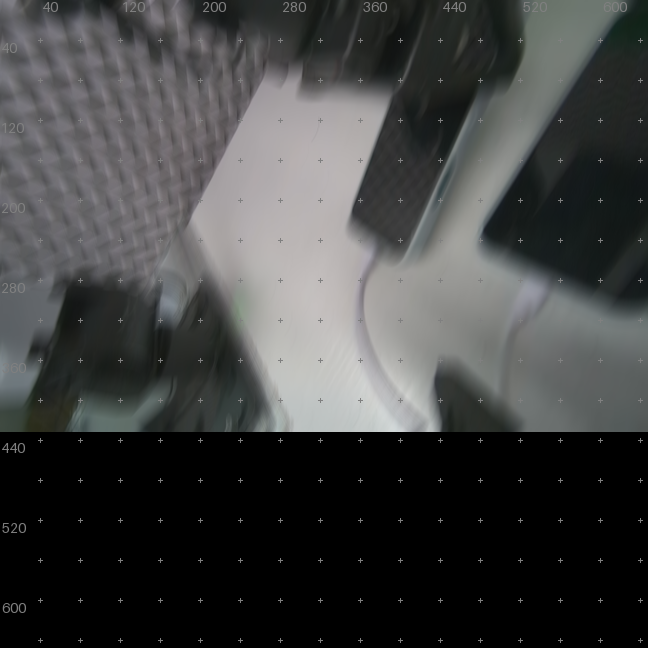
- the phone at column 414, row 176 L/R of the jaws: Right.
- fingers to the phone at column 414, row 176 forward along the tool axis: 11.2 cm.
